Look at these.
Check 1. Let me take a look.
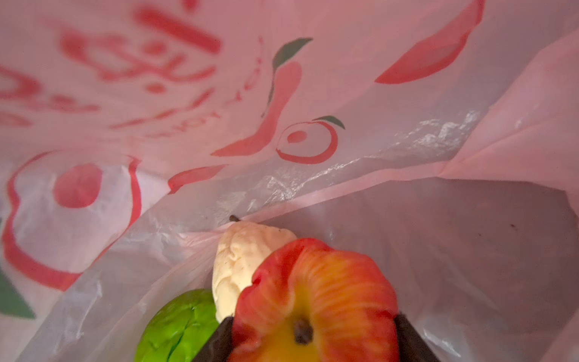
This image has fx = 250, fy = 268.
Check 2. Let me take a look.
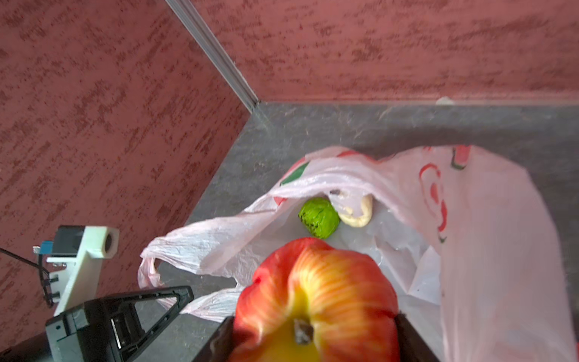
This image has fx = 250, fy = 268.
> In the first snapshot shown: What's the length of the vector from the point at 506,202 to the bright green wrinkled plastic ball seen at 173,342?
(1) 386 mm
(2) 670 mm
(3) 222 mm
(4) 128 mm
3
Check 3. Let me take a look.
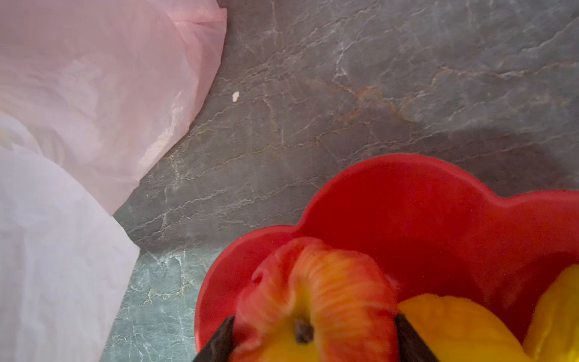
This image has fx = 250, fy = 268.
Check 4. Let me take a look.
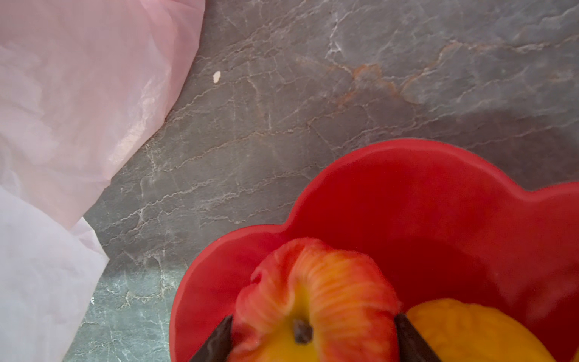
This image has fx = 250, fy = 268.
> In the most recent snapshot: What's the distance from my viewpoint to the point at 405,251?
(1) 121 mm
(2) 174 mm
1
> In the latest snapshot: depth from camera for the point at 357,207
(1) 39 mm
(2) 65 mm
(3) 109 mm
3
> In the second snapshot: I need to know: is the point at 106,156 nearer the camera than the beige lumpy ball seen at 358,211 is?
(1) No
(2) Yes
1
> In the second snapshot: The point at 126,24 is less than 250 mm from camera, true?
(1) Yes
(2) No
2
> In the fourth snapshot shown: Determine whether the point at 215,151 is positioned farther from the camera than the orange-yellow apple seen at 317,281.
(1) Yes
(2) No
1
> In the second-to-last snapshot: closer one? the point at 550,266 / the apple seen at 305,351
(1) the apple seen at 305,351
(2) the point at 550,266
1
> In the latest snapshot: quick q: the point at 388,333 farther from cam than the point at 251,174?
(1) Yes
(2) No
2
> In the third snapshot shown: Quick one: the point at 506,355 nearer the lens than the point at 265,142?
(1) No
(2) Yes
2
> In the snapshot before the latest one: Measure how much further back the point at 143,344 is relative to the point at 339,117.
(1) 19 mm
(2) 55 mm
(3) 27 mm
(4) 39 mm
4
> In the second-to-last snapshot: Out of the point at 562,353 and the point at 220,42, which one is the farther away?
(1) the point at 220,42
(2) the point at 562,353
1
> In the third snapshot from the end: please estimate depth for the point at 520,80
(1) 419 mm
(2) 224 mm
1
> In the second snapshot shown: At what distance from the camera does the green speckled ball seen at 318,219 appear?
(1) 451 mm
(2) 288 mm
1
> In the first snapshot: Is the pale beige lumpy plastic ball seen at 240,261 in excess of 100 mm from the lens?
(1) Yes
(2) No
1
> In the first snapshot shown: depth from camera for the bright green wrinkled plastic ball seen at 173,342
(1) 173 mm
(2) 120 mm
1
